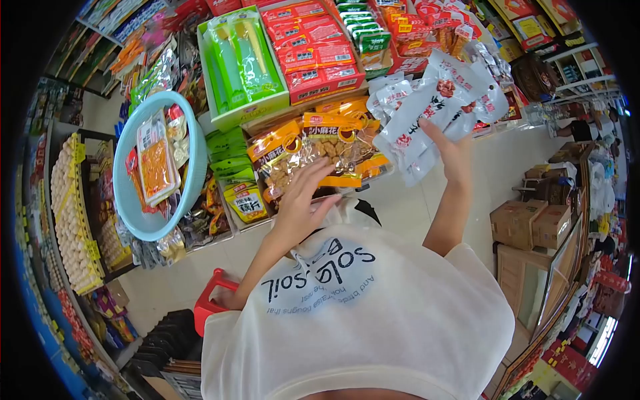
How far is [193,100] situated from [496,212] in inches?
92.72

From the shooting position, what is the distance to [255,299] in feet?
0.820

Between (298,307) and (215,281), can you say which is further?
(215,281)

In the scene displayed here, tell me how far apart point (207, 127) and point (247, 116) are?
0.433 feet

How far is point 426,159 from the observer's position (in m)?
0.309

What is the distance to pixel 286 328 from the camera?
0.629 ft

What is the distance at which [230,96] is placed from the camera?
1.066 ft

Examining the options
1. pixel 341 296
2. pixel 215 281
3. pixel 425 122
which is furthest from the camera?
pixel 215 281

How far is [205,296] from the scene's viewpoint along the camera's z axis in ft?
4.061

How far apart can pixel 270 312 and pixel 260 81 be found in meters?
0.391

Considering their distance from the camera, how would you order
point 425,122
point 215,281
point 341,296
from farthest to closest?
point 215,281, point 425,122, point 341,296

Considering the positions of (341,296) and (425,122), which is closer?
(341,296)

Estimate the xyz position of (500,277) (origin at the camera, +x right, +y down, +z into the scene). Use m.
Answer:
(1.940, 0.781, 1.601)

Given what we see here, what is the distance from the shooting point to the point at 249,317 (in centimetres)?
23.4

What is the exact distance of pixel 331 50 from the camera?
1.026 ft

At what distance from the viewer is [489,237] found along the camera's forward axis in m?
1.679

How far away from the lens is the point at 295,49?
303 millimetres

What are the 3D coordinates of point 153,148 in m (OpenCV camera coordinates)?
(-0.383, -0.131, 0.315)

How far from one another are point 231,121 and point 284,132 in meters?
0.126

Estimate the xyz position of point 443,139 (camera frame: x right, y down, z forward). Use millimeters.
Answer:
(167, -100, 253)

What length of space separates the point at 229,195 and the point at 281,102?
25.4 cm

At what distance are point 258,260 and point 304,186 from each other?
0.161 metres
